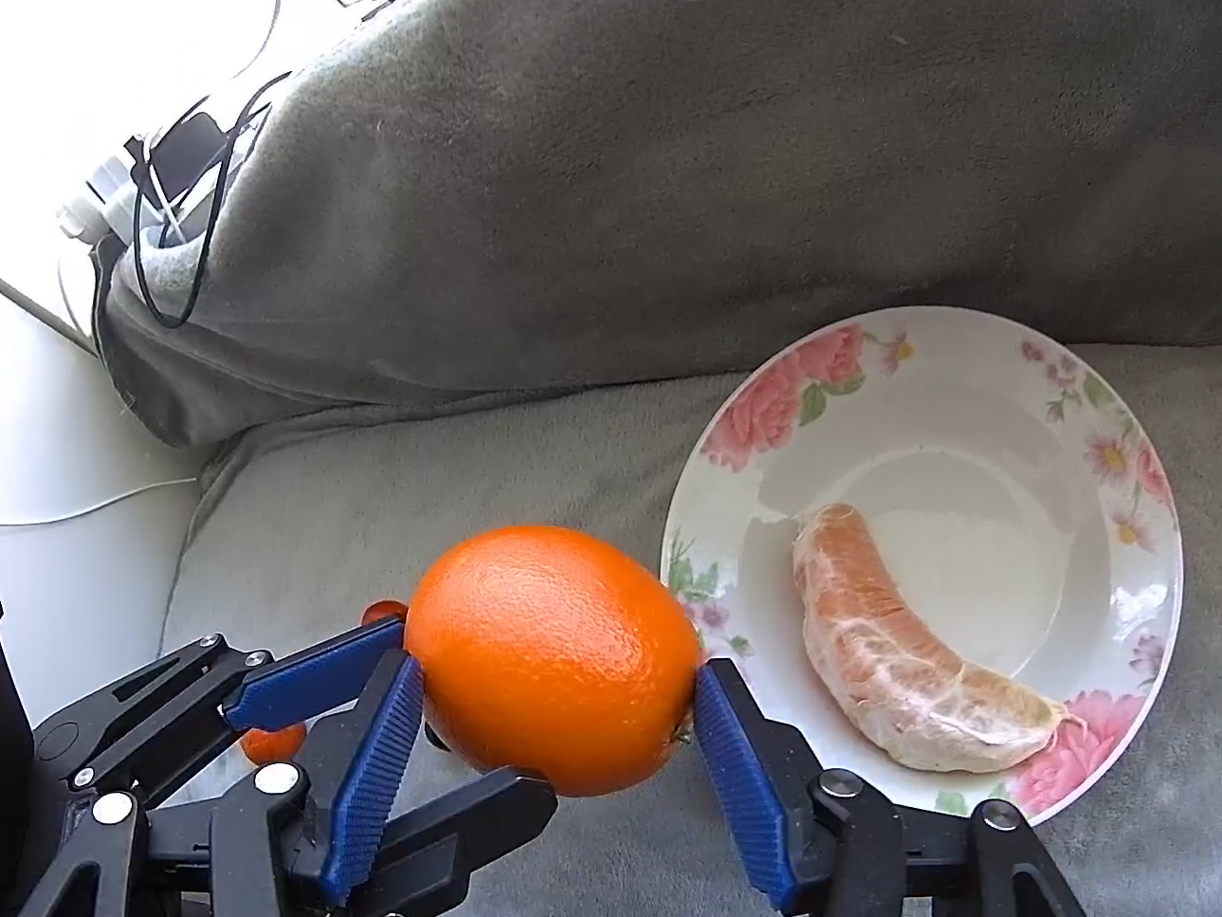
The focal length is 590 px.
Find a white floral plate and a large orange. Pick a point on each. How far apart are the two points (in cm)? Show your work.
White floral plate: at (1013, 499), depth: about 15.7 cm
Large orange: at (556, 657), depth: about 11.2 cm
Difference across the image: about 16.4 cm
Depth difference = 15.7 - 11.2 = 4.5 cm
Distance = sqrt(difference across the image^2 + depth difference^2) = sqrt(16.4^2 + 4.5^2) = 17.0 cm
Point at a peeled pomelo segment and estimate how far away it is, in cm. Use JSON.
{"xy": [939, 713], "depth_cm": 12.3}
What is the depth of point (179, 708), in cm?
12.6
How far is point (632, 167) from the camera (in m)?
0.159
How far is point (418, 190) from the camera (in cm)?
17.1
